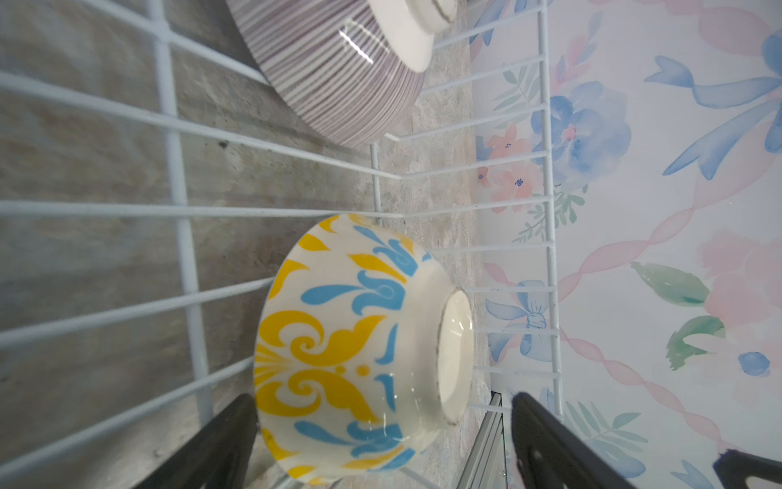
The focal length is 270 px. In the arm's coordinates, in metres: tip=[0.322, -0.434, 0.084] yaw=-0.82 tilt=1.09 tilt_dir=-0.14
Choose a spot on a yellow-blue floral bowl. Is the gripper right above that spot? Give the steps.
Yellow-blue floral bowl: at (346, 338)
Spot straight below the gripper: (382, 409)
Error right in the picture ≈ -0.009 m
Error up in the picture ≈ 0.022 m
Picture right, in the arm's axes = (cos(yaw), sin(yaw)) = (cos(-0.82), sin(-0.82)) = (0.682, -0.731)
Picture up, in the arm's axes = (-sin(yaw), cos(yaw)) = (0.731, 0.682)
Move = error right * picture right + error up * picture up = -0.009 * (0.682, -0.731) + 0.022 * (0.731, 0.682) = (0.010, 0.022) m
Goal = tip + move = (0.322, -0.434) + (0.010, 0.022) = (0.332, -0.412) m
Distance to move = sqrt(0.010^2 + 0.022^2) = 0.024 m
Lined up (within 0.02 m)? 0.024 >= 0.02, so no
